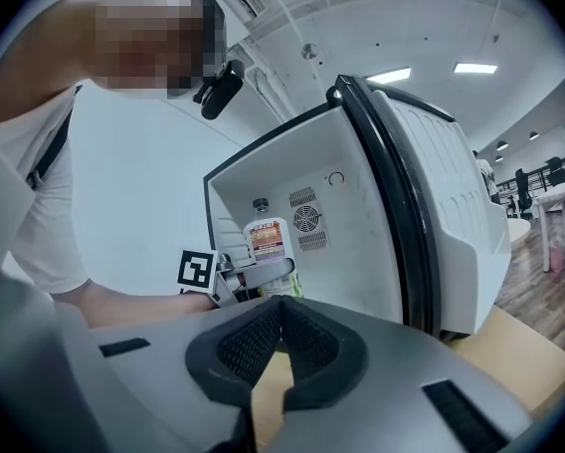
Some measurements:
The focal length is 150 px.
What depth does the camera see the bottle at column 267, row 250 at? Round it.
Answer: about 24 centimeters
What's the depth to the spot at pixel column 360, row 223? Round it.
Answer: about 40 centimeters
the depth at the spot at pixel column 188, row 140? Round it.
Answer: about 92 centimeters
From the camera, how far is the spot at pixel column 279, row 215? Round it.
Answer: about 52 centimeters
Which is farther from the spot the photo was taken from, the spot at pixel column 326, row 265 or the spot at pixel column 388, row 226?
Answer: the spot at pixel column 326, row 265
